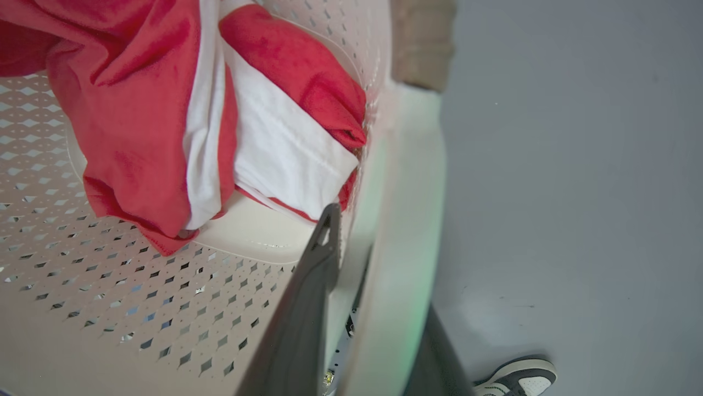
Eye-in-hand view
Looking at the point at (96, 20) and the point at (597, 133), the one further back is the point at (597, 133).
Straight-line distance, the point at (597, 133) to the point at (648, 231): 20 cm.
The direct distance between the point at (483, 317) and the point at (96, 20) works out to 70 cm.
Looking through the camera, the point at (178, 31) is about 16 cm away.
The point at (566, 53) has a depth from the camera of 40 cm.
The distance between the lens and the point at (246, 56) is 20 cm.
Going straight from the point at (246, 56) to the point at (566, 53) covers 47 cm.
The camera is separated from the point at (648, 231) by 45 cm.
